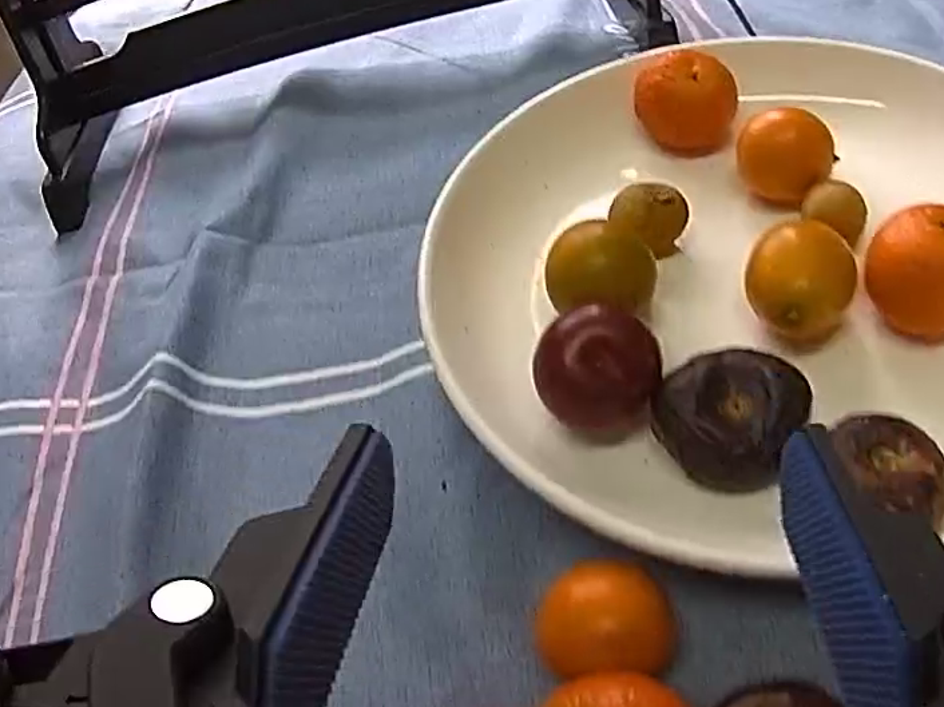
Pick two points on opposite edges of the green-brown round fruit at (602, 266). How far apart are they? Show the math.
Actual size ≈ 3.5 cm
Endpoints: (544, 266), (654, 266)
Size in pixels = 654 − 544 = 110 px
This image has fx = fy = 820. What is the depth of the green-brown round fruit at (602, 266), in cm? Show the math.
Distance from the camera = focal length × actual size / size in pixels = 820 × 3.5 / 110 = 26.1 cm
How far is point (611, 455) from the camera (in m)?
0.240
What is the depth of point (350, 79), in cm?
44.3
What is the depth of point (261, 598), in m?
0.079
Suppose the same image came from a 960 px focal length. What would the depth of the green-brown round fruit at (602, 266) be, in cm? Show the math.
Distance from the camera = focal length × actual size / size in pixels = 960 × 3.5 / 110 = 30.5 cm
